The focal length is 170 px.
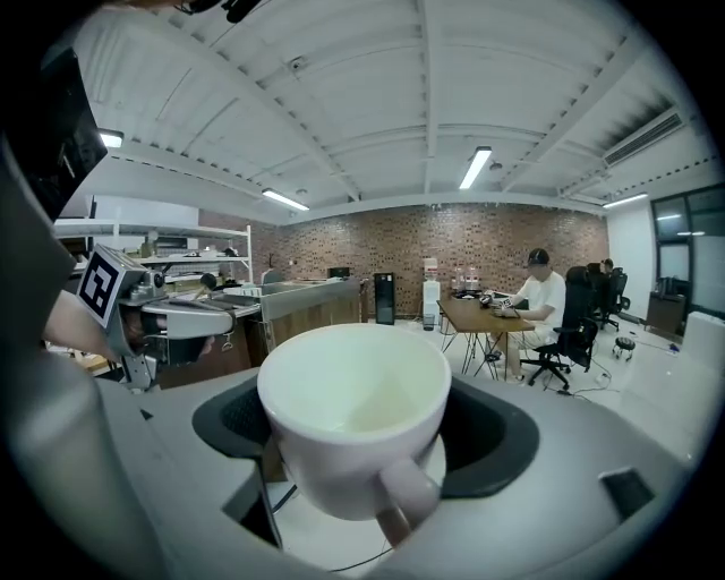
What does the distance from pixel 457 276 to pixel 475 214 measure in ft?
4.489

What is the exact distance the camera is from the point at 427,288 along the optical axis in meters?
3.110

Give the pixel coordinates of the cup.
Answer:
(351,415)

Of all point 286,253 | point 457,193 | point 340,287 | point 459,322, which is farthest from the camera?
point 286,253

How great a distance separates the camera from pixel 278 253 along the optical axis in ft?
14.780

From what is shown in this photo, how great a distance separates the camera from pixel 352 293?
1.074 metres

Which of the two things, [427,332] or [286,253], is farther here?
[286,253]

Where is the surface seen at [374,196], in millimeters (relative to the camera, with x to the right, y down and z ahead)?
(389, -2056, 3560)

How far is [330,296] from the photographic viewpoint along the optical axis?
0.829 meters

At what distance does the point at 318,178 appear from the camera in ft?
9.165

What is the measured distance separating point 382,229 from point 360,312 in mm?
2824

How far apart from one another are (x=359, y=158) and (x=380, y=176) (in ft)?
2.343

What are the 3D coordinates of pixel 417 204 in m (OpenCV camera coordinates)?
(1.257, -1.743, 3.246)

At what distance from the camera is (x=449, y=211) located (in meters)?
3.107

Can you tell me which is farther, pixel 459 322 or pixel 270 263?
pixel 270 263

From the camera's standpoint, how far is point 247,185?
2.519 metres

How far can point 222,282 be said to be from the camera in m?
2.141

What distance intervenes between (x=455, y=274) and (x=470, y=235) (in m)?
0.884
